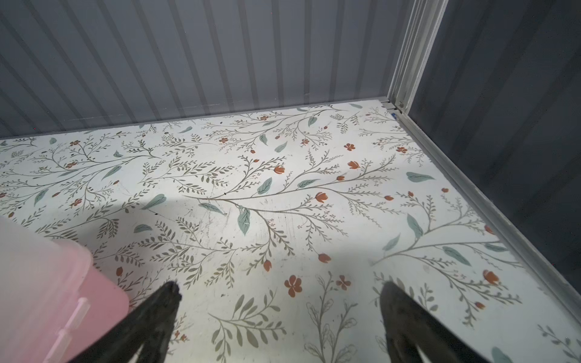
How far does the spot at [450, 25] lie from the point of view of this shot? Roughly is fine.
0.32 m
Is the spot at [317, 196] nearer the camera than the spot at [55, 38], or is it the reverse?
the spot at [317, 196]
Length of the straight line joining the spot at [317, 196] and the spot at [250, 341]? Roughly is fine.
0.16 m
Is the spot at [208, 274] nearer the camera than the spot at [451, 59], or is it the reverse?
the spot at [208, 274]
